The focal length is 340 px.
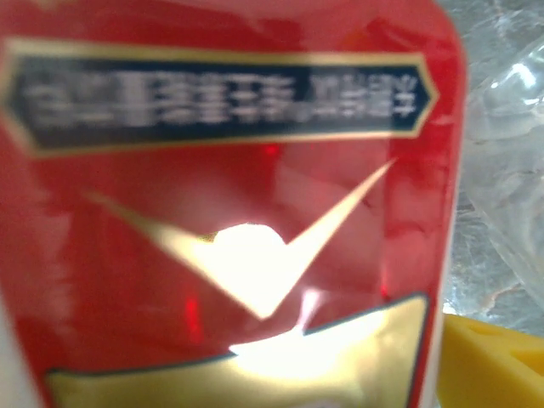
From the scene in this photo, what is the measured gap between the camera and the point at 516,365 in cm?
6.4

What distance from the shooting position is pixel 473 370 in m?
0.072

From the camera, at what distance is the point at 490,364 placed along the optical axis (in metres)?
0.066

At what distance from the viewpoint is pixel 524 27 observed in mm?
91

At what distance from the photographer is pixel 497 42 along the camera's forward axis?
9.2cm

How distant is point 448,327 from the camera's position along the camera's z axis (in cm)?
8.2

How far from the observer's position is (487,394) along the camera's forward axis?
0.068 m

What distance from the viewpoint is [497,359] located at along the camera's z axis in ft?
0.215

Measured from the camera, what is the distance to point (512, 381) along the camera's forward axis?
0.061 metres
